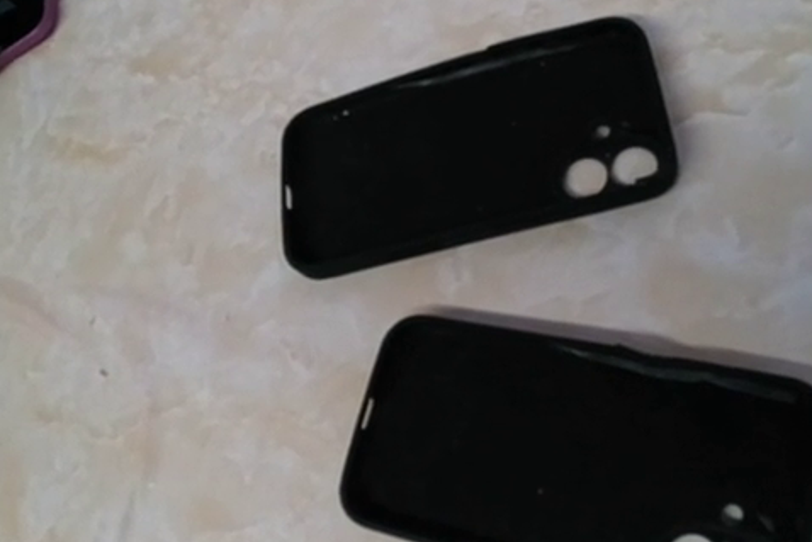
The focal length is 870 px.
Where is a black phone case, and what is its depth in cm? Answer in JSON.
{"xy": [445, 155], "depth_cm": 32.9}
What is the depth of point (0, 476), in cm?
36.4
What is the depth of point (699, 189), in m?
0.290
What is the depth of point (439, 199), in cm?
32.3
